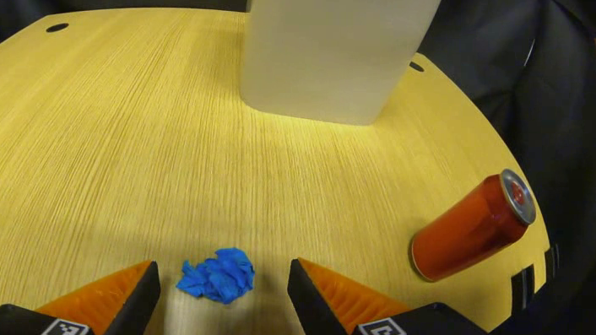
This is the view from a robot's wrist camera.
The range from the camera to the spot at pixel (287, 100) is 9.6 inches.
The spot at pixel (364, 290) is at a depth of 4.5 inches.
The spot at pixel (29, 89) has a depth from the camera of 6.8 inches.
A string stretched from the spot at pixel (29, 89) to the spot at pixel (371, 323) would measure 14.5 inches.
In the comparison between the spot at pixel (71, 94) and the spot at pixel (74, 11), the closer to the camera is the spot at pixel (71, 94).
